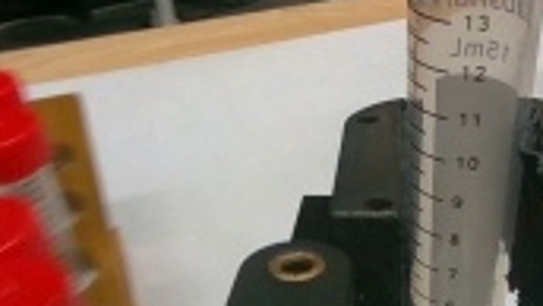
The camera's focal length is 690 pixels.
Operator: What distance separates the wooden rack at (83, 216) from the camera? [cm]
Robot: It's 22.7 centimeters away.
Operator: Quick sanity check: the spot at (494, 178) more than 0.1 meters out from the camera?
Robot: No
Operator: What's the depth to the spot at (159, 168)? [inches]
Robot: 15.3 inches.
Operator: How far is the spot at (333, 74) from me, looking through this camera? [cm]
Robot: About 46.4 centimeters.
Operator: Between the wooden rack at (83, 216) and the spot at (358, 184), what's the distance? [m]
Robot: Close to 0.159 meters.
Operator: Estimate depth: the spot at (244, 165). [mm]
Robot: I'd say 387 millimeters.
